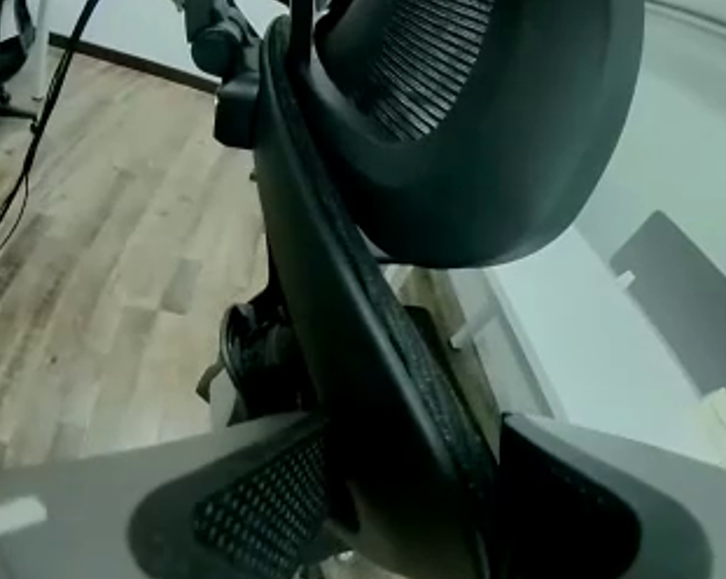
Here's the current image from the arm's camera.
further back: pixel 169,131 or pixel 654,243:
pixel 169,131
pixel 657,307 depth (cm):
76.4
pixel 645,152 z-depth (cm):
106.6
